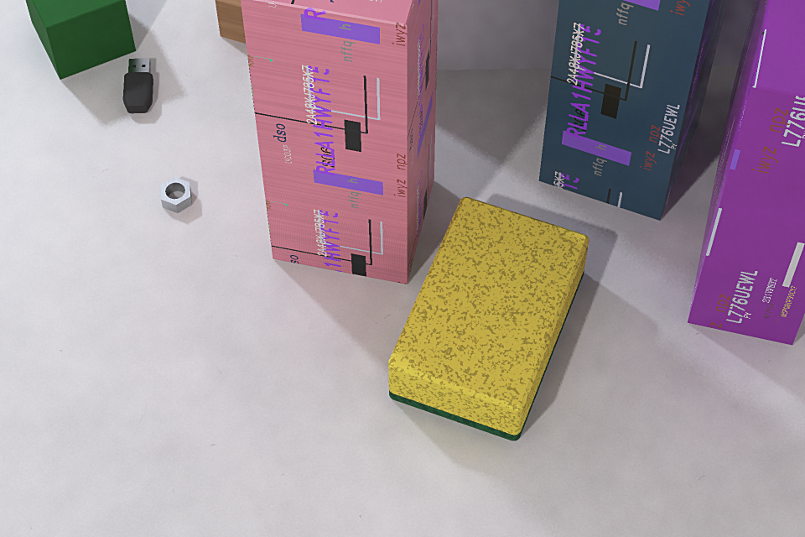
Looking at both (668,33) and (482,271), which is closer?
(668,33)

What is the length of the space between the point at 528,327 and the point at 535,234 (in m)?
0.06

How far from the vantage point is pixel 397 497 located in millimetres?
869

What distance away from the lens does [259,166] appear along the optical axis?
3.191 feet

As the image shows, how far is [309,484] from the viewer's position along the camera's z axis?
873 millimetres

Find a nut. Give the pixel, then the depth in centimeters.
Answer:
[172,188], 96.0 centimeters

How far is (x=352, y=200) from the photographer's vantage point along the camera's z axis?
2.869ft

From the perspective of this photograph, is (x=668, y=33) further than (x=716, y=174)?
No

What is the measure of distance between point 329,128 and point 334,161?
2.6 centimetres

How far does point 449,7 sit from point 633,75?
0.14 m

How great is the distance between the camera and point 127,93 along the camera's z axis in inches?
38.83

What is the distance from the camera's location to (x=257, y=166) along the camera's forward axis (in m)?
0.97

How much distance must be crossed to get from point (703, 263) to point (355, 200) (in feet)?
0.58

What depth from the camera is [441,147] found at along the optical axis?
0.98m

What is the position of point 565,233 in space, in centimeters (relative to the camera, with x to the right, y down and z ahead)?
(8.4, -1.8, 90.6)

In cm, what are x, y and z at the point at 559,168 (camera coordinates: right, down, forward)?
(8.5, -5.4, 94.8)

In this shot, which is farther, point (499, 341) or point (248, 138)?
point (248, 138)

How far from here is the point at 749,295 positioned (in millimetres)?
883
